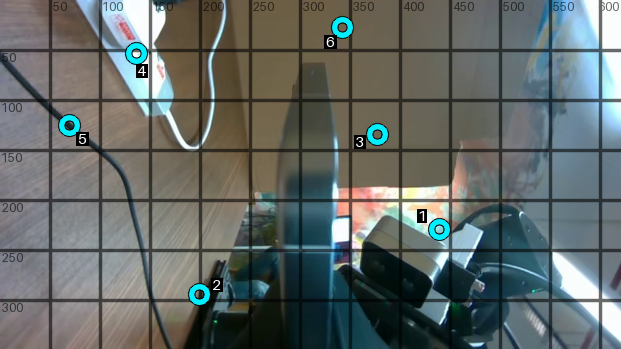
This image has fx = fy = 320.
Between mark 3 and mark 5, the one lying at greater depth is mark 3.
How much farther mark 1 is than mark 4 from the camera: 99.9 in.
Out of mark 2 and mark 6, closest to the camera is mark 2.
